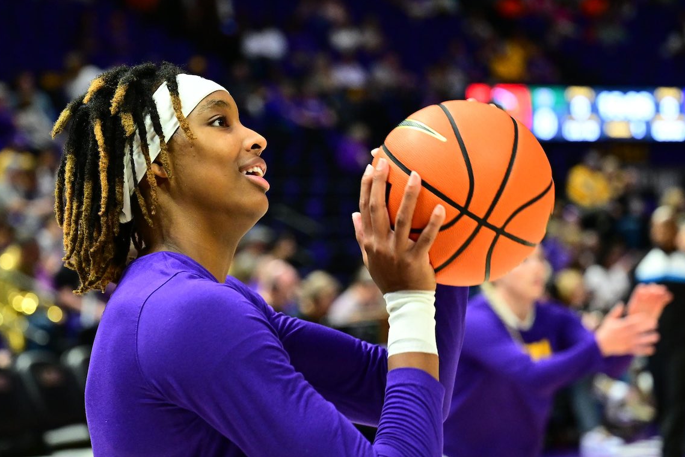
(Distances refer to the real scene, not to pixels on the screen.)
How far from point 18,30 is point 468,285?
13.4 m

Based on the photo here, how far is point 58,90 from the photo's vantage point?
539 inches

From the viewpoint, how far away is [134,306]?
1686 mm

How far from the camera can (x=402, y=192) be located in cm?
186

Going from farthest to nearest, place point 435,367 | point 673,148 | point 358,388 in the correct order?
point 673,148, point 358,388, point 435,367

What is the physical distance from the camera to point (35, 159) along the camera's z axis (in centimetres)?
1133

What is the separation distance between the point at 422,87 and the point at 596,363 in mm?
13763

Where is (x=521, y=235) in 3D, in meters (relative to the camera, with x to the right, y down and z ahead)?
(0.29, 0.01, 2.10)

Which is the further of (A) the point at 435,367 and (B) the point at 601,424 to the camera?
(B) the point at 601,424

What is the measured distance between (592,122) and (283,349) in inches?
643

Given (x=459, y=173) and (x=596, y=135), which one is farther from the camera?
(x=596, y=135)

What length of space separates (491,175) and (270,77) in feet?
47.2

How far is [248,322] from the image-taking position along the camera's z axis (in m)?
1.63

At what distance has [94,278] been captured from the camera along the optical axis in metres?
1.92

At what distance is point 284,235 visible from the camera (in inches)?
498

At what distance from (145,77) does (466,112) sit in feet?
1.84

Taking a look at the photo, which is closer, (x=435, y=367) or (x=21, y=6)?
(x=435, y=367)

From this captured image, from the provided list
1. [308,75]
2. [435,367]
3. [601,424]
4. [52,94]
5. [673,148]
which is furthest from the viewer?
[673,148]

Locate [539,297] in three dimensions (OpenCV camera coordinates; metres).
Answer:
(0.86, 0.30, 5.59)

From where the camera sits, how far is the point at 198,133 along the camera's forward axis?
186 cm

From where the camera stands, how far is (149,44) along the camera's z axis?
15931 mm

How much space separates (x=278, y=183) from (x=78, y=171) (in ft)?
39.8

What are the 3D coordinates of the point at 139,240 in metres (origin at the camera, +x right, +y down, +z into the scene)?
(-0.31, 0.02, 1.92)
